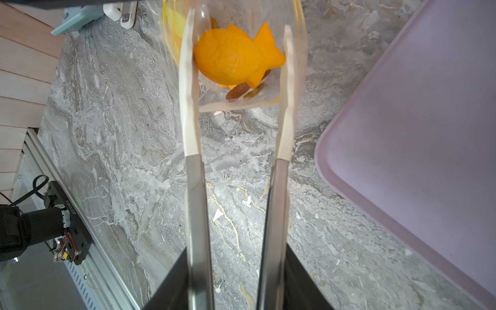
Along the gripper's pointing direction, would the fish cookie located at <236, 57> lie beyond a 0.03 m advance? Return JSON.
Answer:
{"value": true}
